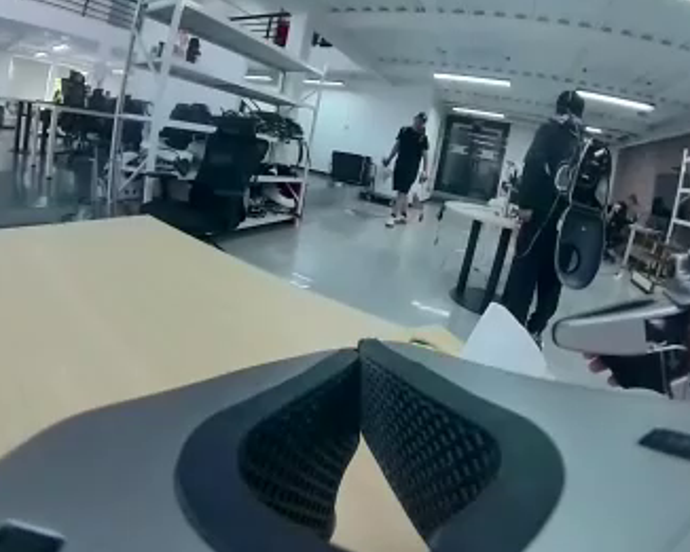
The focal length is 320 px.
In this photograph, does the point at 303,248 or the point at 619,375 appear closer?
the point at 619,375

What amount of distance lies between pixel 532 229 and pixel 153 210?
2.204 metres

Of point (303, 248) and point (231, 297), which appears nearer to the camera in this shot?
point (231, 297)

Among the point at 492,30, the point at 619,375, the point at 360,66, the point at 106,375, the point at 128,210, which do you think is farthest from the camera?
the point at 360,66

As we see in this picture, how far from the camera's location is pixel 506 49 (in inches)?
126.16

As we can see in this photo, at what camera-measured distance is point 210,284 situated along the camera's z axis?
560mm

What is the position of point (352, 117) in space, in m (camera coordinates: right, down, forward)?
(0.114, -2.538, 4.666)

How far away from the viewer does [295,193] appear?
11.586ft

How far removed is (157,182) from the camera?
1885 mm

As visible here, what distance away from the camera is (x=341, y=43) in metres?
3.650

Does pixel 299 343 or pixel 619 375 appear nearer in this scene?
pixel 619 375

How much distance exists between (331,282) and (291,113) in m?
2.232

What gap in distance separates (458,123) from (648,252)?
3984 mm

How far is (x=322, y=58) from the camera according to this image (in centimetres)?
449.9

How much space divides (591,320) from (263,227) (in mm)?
3366

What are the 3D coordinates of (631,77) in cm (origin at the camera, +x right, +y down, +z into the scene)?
(395.8, -245.1, 283.2)

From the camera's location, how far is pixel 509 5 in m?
2.177

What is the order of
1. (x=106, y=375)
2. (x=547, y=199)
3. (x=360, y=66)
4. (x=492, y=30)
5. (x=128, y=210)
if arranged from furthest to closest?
(x=360, y=66)
(x=492, y=30)
(x=128, y=210)
(x=547, y=199)
(x=106, y=375)

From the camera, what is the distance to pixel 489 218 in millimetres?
2048

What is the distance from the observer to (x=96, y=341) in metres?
0.350

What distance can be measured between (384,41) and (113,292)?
4844 mm

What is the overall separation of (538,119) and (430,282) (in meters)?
3.453

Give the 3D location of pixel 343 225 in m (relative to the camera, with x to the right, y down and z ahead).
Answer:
(-0.015, -0.637, 3.996)
